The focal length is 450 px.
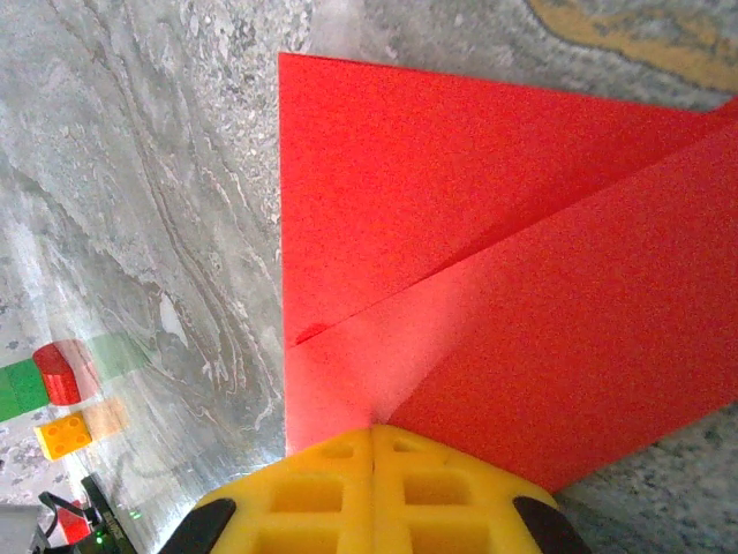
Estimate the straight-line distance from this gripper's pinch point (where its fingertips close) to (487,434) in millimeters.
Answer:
30

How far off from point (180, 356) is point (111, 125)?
8.5 centimetres

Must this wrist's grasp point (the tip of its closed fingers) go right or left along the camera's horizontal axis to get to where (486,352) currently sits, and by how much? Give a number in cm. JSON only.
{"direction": "right", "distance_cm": 1.6}

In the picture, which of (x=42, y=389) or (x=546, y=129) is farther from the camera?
(x=42, y=389)

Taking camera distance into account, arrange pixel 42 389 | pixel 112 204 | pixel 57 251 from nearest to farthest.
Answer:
pixel 112 204
pixel 57 251
pixel 42 389

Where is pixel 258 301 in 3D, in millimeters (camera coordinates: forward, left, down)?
(115, 28, 6)

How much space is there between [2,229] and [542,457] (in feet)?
1.81

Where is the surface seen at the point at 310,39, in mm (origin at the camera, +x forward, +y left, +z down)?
(77, 10, -41)

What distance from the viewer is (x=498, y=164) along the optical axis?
0.06m

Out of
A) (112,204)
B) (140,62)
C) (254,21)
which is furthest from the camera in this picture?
(112,204)

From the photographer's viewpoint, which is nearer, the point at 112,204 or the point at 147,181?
the point at 147,181

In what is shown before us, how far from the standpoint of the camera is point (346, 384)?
0.300 ft

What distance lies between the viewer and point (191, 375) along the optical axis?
0.546 ft

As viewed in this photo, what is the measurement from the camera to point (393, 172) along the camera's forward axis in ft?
0.23

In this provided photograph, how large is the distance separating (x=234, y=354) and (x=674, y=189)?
0.385 feet

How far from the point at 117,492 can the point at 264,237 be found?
15.56 inches

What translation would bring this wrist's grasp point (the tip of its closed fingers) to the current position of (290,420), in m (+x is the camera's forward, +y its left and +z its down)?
(0.014, 0.020, -0.001)

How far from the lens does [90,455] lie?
0.44m

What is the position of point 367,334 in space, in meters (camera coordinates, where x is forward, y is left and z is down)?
(0.084, 0.001, 0.011)

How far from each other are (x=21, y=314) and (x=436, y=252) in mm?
649

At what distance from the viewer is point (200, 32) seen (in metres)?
0.10

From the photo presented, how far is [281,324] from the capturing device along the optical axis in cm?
11.0

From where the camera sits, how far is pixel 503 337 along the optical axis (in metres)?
0.07

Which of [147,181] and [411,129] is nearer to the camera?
[411,129]

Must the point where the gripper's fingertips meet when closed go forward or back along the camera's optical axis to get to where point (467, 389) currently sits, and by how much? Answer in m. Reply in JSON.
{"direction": "back", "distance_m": 0.021}

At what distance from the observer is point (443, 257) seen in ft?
0.23

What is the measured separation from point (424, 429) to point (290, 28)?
76 millimetres
